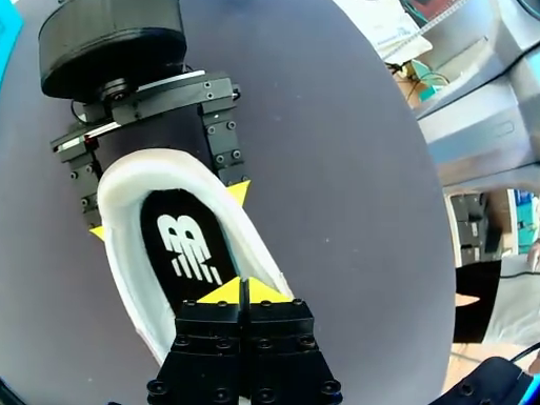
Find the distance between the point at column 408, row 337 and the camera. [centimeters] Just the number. 25.5
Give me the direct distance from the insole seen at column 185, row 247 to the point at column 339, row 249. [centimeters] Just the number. 15.7
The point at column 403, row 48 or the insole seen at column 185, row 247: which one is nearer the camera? insole seen at column 185, row 247
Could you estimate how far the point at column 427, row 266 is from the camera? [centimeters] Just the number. 27.6
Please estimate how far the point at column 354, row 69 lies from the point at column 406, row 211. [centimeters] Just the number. 21.8
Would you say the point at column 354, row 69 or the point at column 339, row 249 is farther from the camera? point at column 354, row 69
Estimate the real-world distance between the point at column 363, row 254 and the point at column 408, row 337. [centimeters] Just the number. 19.6
